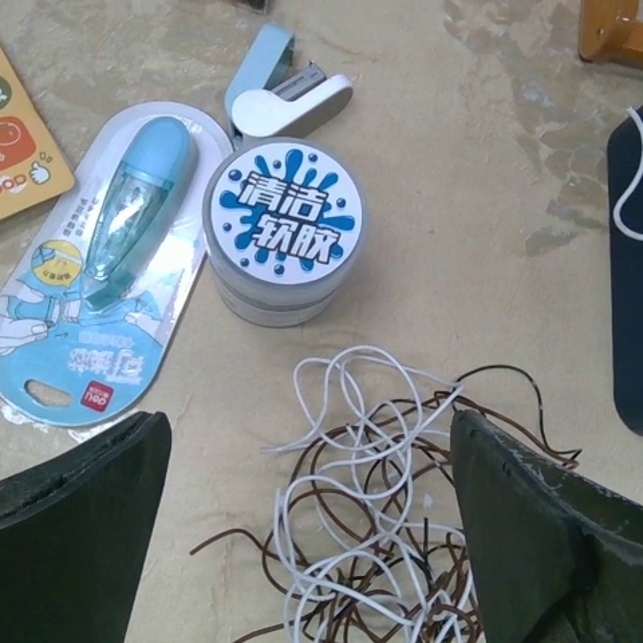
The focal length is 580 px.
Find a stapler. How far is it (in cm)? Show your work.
Position in the image: (280, 106)
Edges: (239, 69), (313, 129)
Size in the image = sqrt((313 - 239)**2 + (129 - 69)**2) = 95 px
Physical size ~ 4.6 cm
Distance = focal length * physical size / size in the image = 580 * 4.6 / 95 = 28.1 cm
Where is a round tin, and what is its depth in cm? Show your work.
Position in the image: (284, 208)
Edges: (205, 232), (363, 232)
Size in the image = 363 - 205 = 158 px
Physical size ~ 6.0 cm
Distance = focal length * physical size / size in the image = 580 * 6.0 / 158 = 22.0 cm
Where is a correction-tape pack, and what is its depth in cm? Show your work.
Position in the image: (86, 308)
Edges: (28, 416), (208, 116)
Size in the image = sqrt((208 - 28)**2 + (416 - 116)**2) = 350 px
Physical size ~ 16.9 cm
Distance = focal length * physical size / size in the image = 580 * 16.9 / 350 = 28.0 cm
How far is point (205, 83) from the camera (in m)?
0.302
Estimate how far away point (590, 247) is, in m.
0.317
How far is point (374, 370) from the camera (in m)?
0.287
